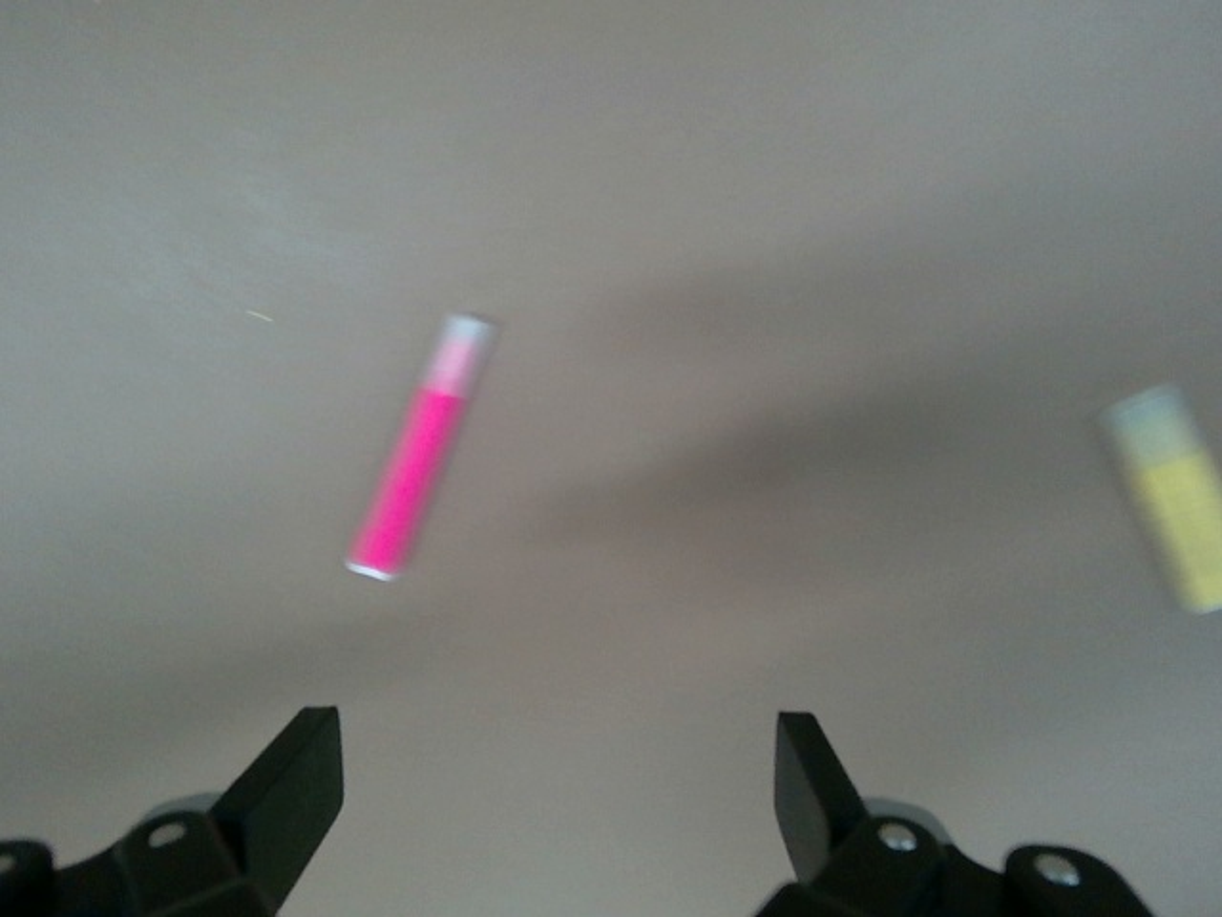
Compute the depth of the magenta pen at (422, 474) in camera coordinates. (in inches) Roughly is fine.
14 in

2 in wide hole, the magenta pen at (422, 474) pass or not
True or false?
True

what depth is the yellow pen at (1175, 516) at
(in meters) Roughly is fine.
0.37 m

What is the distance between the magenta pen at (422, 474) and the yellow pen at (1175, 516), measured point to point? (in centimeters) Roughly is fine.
37 cm

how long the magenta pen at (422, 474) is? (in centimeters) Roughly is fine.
13 cm

